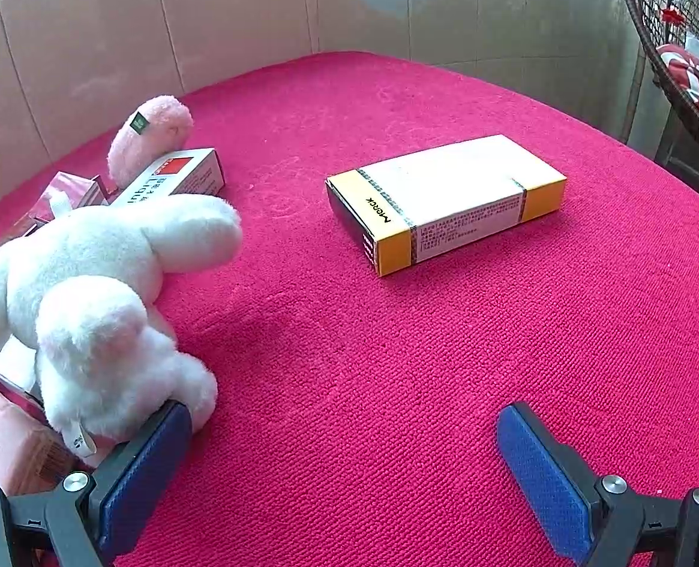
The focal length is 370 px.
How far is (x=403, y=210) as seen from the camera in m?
0.154

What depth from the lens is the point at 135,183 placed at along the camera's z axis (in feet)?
0.617

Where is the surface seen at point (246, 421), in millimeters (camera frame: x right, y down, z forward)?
(-36, 48, 121)

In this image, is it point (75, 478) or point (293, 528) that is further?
point (293, 528)

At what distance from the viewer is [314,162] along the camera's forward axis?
0.766 feet

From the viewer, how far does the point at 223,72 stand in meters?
0.416

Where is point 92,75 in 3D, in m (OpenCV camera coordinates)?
(-0.303, -0.257, 0.313)

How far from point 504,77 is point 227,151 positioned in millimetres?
752

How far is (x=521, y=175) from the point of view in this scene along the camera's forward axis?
168mm

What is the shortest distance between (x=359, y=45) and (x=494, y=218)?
483 mm

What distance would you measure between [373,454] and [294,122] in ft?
0.855

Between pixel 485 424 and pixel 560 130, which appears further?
pixel 560 130

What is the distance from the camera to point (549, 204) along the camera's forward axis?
0.174 metres

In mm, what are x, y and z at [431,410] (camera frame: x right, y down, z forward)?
(28, 43, 119)

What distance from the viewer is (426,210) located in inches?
6.03

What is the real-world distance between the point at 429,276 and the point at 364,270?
29 millimetres

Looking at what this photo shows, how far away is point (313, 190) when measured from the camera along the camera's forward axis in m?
0.211

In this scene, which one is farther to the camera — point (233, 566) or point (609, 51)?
point (609, 51)

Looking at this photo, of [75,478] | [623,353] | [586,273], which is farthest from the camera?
[586,273]

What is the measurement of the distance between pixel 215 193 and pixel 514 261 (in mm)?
175

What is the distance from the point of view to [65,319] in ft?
0.249

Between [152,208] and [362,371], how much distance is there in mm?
97

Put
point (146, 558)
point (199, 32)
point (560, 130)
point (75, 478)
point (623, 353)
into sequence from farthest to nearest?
point (199, 32) > point (560, 130) > point (623, 353) > point (146, 558) > point (75, 478)
